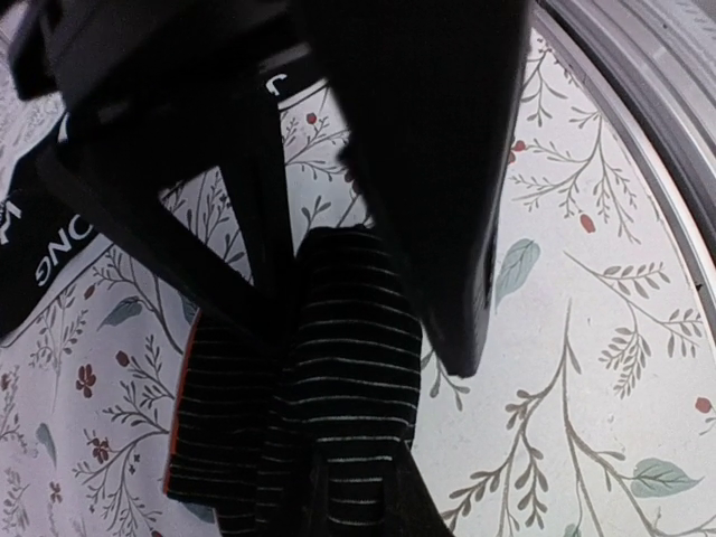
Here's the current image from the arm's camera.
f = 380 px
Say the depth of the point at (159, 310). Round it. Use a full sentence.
Along the camera's viewing axis, the point at (159, 310) is 16 cm out.
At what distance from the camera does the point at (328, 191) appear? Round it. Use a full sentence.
The camera is separated from the point at (328, 191) by 16 cm.
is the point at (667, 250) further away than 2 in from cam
yes
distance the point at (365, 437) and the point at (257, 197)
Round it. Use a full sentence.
The 3D distance between the point at (365, 437) and the point at (257, 197) comes to 7 cm.
